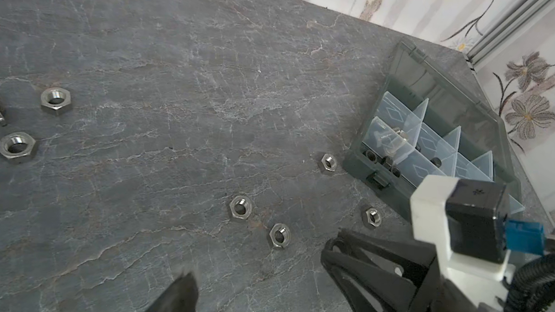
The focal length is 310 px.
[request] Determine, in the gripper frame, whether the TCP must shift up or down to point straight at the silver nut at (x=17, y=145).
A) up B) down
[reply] B) down
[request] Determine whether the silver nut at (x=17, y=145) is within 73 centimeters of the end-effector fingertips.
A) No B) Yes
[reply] B) Yes
